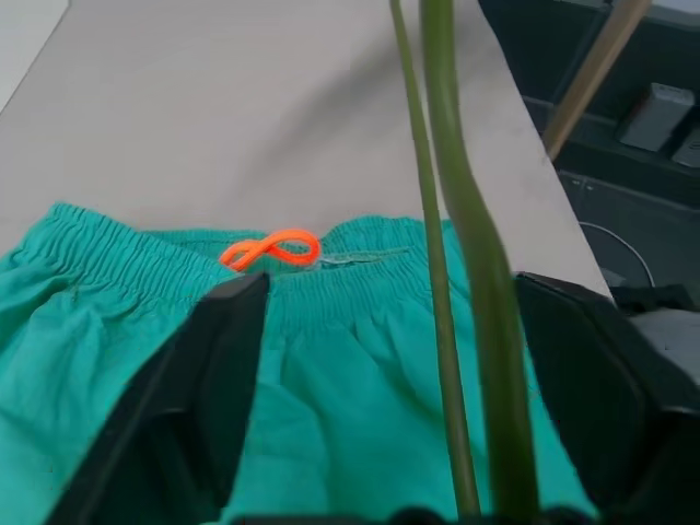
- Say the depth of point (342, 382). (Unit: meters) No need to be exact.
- approximately 0.18 meters
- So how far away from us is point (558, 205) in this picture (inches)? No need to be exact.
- approximately 11 inches
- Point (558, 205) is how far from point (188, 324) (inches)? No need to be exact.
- approximately 10 inches
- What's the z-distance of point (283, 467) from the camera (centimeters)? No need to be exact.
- approximately 16 centimeters
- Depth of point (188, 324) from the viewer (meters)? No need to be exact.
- approximately 0.07 meters
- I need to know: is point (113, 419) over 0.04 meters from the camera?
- yes
